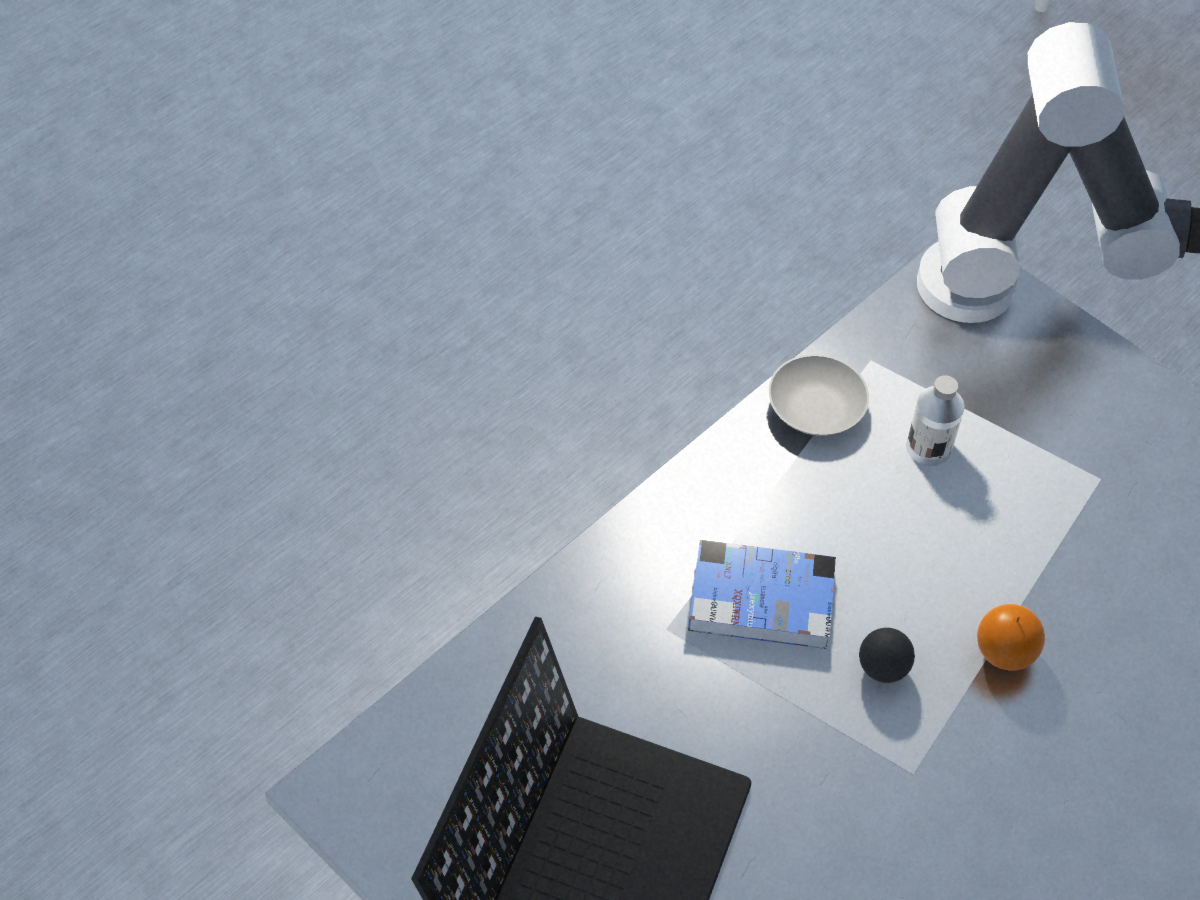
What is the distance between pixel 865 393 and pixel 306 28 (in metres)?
1.866

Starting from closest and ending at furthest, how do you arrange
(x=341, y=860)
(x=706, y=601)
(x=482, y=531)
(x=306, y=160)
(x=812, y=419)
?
(x=341, y=860) < (x=706, y=601) < (x=812, y=419) < (x=482, y=531) < (x=306, y=160)

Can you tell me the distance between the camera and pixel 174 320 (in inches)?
136.77

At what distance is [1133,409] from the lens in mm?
2587

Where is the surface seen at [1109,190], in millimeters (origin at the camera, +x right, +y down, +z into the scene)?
(676, -345, 2529)

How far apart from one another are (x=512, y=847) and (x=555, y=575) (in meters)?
0.387

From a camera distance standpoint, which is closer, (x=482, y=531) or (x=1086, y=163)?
(x=1086, y=163)

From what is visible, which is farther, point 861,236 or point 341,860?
point 861,236

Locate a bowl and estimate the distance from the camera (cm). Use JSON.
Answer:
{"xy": [818, 394], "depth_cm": 258.4}

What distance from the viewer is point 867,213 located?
367.2 cm

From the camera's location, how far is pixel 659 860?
7.135 feet

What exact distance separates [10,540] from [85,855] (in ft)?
1.970

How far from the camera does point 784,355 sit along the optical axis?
136.26 inches

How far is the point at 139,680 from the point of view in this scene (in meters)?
3.039

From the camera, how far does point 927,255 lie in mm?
2695

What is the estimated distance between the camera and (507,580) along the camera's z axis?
10.386ft

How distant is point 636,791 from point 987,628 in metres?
0.472

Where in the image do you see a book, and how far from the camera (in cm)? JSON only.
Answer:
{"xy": [762, 594], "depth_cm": 236.5}

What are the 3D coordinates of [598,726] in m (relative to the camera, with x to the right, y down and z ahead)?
(-0.002, 0.330, 2.273)
